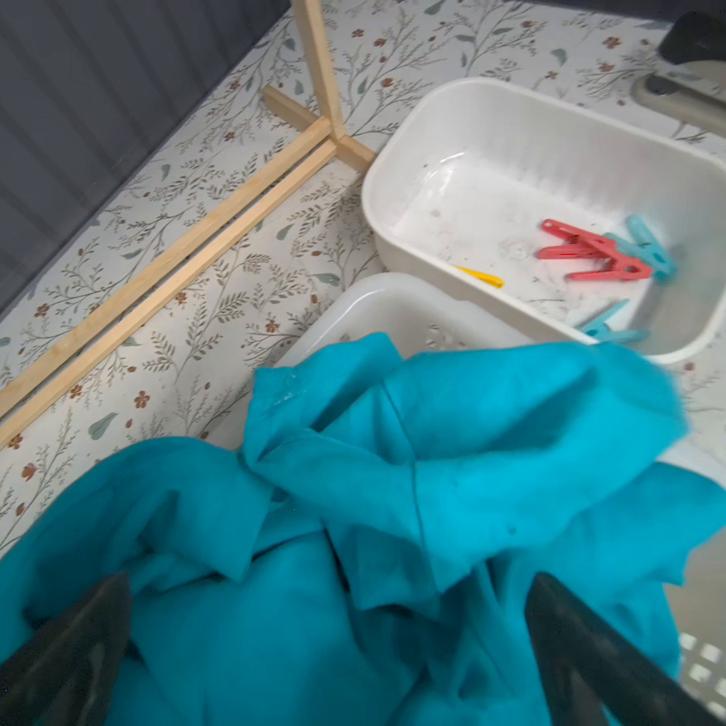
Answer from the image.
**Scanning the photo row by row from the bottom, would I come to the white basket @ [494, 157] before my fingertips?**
No.

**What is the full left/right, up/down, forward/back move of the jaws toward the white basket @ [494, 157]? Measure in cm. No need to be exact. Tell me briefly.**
Travel 16 cm to the right, 8 cm up and 35 cm forward.

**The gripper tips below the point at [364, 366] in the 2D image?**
Yes.

